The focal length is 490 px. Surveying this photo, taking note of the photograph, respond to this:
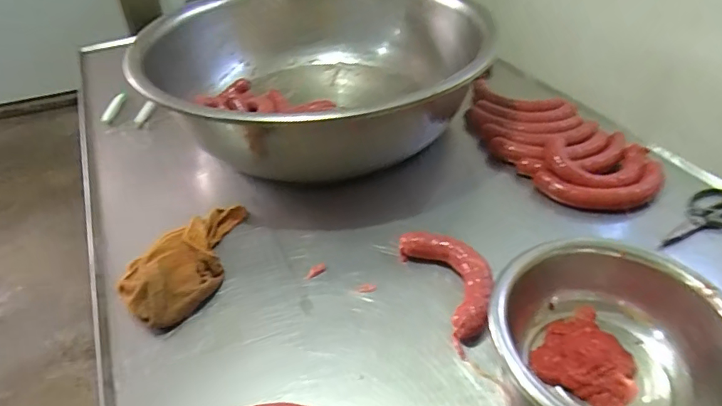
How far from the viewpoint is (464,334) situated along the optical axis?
2.215ft

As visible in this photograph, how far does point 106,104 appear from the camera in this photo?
857 millimetres

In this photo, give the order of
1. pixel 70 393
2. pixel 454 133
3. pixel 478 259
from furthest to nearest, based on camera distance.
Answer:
pixel 70 393 > pixel 454 133 > pixel 478 259

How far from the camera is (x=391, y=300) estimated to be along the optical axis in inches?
30.57

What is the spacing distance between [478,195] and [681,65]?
4.516 ft

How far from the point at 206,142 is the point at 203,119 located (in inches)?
2.96

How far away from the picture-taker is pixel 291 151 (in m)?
0.924

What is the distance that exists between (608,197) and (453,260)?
0.321 metres

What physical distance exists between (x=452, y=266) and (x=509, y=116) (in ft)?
1.474

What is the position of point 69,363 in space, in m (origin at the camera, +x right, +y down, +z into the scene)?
(-0.896, 0.495, 1.506)

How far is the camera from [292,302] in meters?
0.788

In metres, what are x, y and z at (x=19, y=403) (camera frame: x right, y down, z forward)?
(-1.014, 0.596, 1.453)

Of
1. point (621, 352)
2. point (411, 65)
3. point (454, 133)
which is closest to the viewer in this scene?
point (621, 352)

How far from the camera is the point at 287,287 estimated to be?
0.793 metres

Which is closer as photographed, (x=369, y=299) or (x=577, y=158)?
(x=369, y=299)

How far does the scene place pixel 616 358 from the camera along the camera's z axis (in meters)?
0.625

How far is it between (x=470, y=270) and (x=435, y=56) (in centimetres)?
66.3

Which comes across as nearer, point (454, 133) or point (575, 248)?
point (575, 248)

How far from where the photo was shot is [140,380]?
2.320ft

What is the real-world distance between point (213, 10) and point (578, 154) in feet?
2.814

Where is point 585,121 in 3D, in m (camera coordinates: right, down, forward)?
(0.479, -0.173, 1.046)

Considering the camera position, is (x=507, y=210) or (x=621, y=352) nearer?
(x=621, y=352)

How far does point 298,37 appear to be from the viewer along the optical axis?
1268 mm
